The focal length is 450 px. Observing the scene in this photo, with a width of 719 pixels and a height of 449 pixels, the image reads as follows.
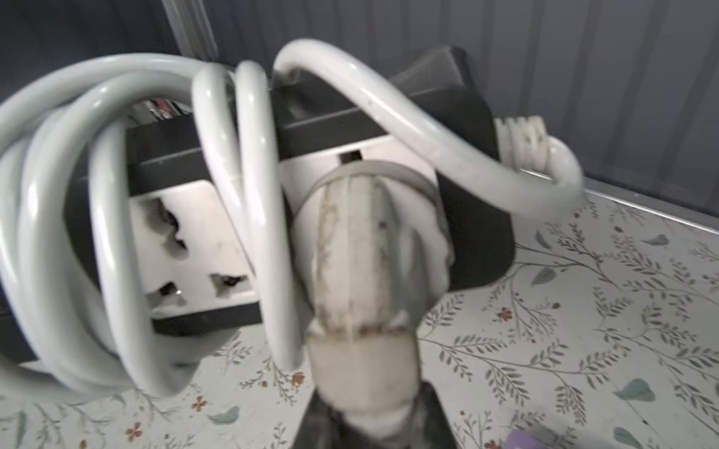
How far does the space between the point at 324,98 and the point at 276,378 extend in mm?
383

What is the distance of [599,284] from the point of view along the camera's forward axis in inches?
18.13

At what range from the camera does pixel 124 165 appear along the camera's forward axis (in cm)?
10.2

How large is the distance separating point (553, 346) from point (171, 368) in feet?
1.283

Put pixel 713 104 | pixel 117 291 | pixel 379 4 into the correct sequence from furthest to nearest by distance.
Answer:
1. pixel 379 4
2. pixel 713 104
3. pixel 117 291

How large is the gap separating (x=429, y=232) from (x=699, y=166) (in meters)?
0.540

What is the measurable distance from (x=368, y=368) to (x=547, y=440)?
36.6cm

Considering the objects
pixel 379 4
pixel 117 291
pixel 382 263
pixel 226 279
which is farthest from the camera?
pixel 379 4

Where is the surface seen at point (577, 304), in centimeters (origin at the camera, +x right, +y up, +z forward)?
(21.3, -7.1, 45.0)

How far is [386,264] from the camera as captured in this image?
0.078 m

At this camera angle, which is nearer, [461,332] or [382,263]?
[382,263]

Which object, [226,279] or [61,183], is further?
[226,279]

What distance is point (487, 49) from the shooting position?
53.2 cm

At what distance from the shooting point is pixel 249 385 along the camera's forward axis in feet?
1.447

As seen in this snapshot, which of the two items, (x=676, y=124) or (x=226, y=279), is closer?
(x=226, y=279)

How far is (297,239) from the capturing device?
9.6 cm

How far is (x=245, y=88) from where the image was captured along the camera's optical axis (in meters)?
0.096

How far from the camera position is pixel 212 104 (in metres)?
0.094

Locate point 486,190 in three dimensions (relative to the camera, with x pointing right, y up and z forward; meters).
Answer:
(0.024, 0.006, 0.086)

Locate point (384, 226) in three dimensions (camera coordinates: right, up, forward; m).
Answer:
(0.004, 0.000, 0.081)

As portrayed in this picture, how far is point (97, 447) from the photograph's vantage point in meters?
0.424

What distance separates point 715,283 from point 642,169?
5.51 inches

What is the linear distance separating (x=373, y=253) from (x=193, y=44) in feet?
2.840
